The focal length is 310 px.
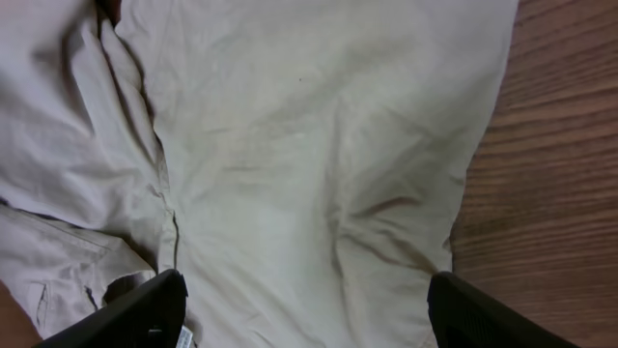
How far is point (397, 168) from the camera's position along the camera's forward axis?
0.233 meters

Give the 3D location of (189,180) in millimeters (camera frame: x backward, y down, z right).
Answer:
(-288, 7, -107)

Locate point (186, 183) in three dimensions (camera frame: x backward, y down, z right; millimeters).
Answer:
(-289, 10, -110)

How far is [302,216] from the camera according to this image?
0.261 m

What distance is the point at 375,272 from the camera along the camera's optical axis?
0.817 ft

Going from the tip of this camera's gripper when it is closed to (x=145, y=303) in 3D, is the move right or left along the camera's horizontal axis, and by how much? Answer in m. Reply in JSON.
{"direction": "left", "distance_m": 0.037}

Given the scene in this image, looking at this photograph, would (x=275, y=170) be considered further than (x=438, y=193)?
Yes

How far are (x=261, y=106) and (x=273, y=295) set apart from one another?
164 mm

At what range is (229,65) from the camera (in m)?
0.259

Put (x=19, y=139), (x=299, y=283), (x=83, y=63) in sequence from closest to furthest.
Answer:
(x=299, y=283)
(x=83, y=63)
(x=19, y=139)

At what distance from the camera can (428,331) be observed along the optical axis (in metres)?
0.243

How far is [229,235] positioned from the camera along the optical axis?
0.932 feet

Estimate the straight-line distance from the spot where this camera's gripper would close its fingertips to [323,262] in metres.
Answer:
0.173

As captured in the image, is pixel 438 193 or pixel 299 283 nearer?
pixel 438 193

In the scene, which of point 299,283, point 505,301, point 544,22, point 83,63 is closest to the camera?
point 544,22

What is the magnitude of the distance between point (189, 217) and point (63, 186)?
15.2cm

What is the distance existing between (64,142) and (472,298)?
1.265ft

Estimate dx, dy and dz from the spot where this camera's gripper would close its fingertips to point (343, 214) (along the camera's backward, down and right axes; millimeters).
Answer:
(-156, -2, 30)

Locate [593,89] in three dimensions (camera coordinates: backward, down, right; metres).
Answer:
(-0.190, -0.051, 0.176)

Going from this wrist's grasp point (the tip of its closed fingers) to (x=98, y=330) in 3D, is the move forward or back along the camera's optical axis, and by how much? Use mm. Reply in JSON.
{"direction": "back", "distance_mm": 36}

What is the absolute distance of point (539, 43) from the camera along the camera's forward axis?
0.194m

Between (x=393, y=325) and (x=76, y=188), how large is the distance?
335 millimetres

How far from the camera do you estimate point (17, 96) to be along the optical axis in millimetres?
315

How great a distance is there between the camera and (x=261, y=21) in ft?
0.806

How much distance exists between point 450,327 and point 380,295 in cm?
17.9

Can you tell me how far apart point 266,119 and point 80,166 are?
0.700 ft
